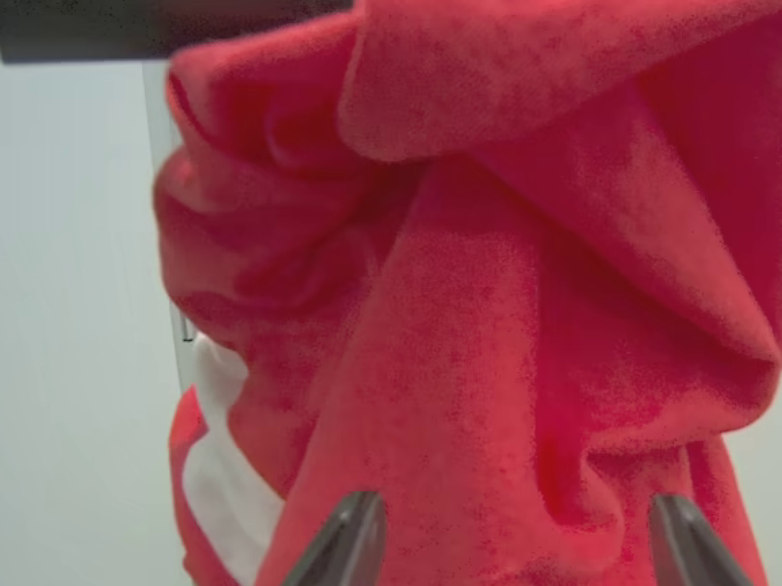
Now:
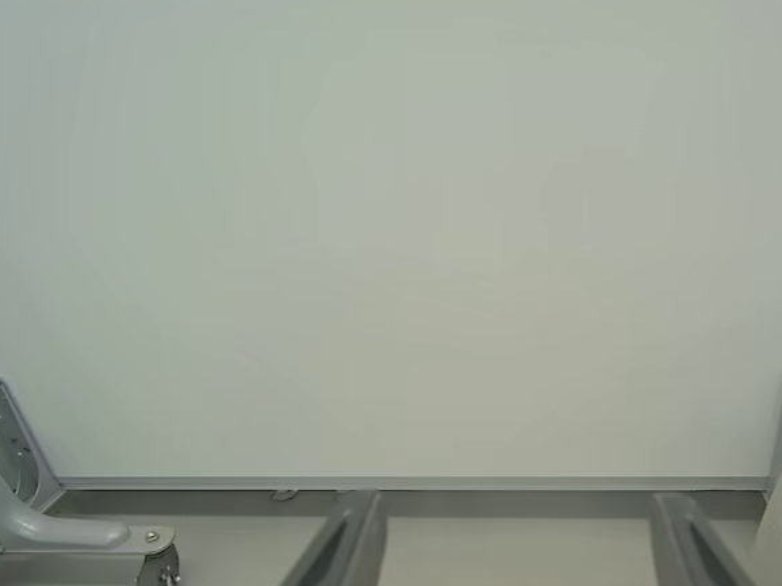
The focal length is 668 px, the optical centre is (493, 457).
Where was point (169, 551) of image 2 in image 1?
out of view
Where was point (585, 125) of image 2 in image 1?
out of view
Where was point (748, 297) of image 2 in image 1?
out of view
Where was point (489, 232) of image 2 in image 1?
[735, 468]
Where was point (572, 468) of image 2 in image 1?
out of view
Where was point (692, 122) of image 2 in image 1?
out of view
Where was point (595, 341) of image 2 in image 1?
out of view
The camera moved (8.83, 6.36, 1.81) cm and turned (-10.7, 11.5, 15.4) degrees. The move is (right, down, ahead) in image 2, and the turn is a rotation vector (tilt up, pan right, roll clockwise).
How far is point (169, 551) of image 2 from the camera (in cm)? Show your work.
Same point in image 1: out of view, so can't triangulate
Depth ≈ 78.3 cm
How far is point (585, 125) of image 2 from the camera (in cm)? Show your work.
Same point in image 1: out of view, so can't triangulate
Depth ≈ 60.2 cm
